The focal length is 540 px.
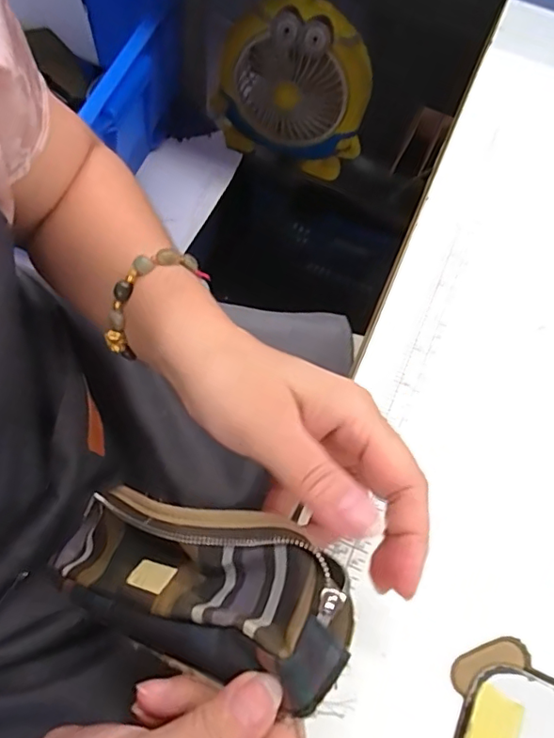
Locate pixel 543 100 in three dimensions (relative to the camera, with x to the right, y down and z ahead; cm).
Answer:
(20.9, -21.7, 45.5)

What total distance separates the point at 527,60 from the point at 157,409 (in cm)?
40.8

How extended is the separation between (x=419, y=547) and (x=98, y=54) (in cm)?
81.4

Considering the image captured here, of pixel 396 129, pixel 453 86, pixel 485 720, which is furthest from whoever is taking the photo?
pixel 396 129

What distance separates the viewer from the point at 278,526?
0.24 m

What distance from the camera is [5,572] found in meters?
0.35

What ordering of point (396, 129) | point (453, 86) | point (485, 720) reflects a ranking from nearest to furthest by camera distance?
point (485, 720), point (453, 86), point (396, 129)

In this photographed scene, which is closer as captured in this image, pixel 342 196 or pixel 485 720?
pixel 485 720

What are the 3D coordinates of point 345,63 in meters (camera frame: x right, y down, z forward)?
(0.089, -0.440, 0.788)

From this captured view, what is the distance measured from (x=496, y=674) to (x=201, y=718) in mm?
167

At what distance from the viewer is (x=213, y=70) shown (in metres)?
0.85

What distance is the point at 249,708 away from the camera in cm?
20.2

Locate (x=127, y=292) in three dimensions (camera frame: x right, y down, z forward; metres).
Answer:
(-0.085, -0.042, 0.293)

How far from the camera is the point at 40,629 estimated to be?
1.325 feet

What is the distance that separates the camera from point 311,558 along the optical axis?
226 millimetres

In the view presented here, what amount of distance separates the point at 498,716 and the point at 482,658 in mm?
26

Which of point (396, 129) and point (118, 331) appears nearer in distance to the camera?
point (118, 331)

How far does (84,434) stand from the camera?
0.40 metres

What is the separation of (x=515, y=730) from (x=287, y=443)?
0.20 metres

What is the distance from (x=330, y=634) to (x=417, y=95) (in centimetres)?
96.7

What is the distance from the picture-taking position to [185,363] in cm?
24.5

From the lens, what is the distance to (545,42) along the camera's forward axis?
45.8 centimetres
